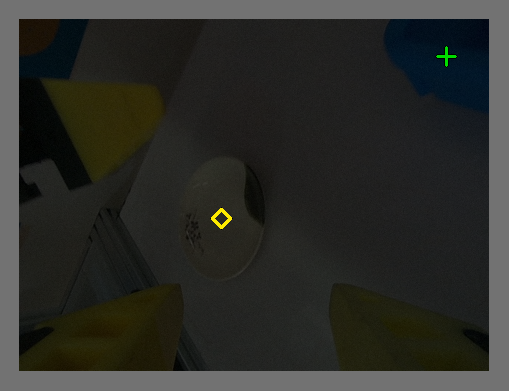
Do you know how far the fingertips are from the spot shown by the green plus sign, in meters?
0.153 metres.
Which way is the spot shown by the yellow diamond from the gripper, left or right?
Left.
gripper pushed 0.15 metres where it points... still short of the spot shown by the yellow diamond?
Yes.
